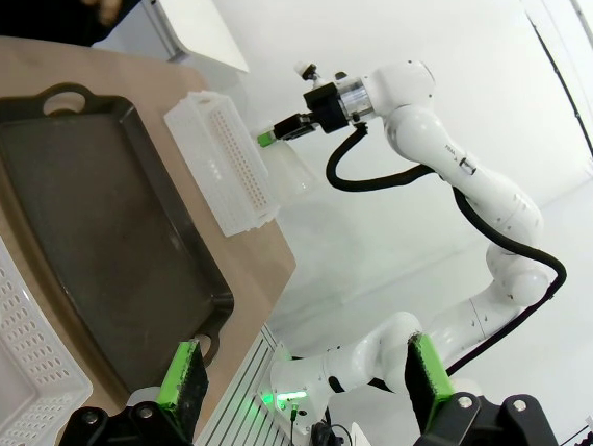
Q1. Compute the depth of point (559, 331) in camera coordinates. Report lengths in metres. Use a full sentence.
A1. Seen from the camera, point (559, 331) lies at a depth of 1.515 m.

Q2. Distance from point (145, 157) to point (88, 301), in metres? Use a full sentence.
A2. Going straight from point (88, 301) to point (145, 157) covers 0.264 m.

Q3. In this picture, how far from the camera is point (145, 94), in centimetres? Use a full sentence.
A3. The camera is separated from point (145, 94) by 64.0 cm.

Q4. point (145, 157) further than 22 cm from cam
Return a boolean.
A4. true

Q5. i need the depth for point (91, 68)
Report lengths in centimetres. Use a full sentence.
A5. The depth of point (91, 68) is 51.7 cm.

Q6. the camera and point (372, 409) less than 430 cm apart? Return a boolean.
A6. true

